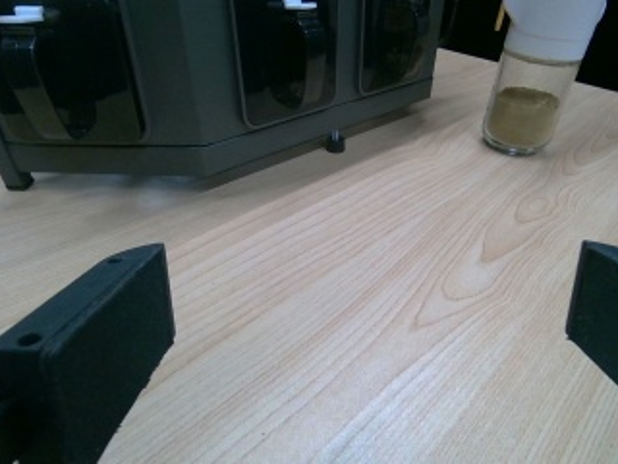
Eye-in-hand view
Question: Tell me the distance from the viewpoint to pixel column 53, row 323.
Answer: 2.5 in

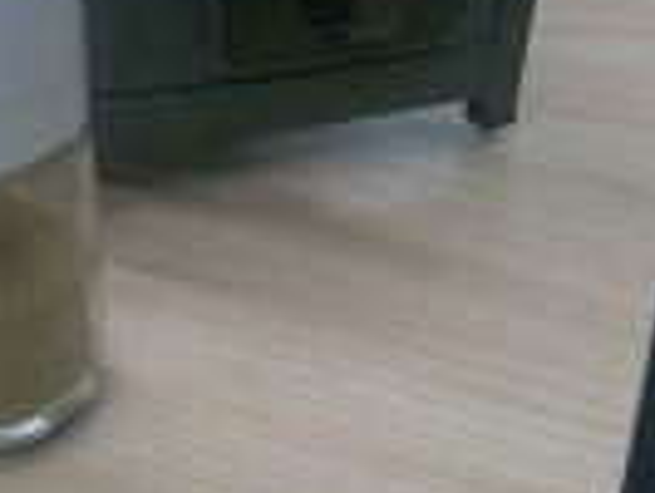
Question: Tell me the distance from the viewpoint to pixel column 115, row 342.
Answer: 12.0 in

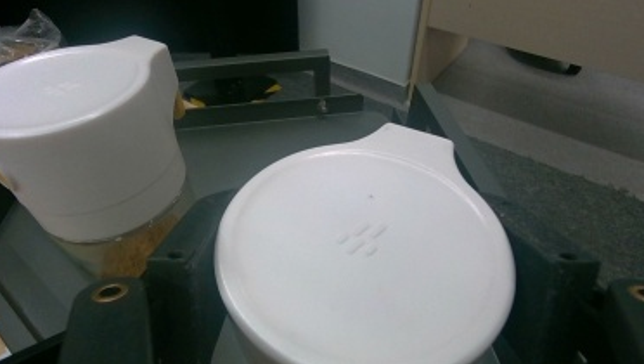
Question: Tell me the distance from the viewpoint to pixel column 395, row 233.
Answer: 3.0 in

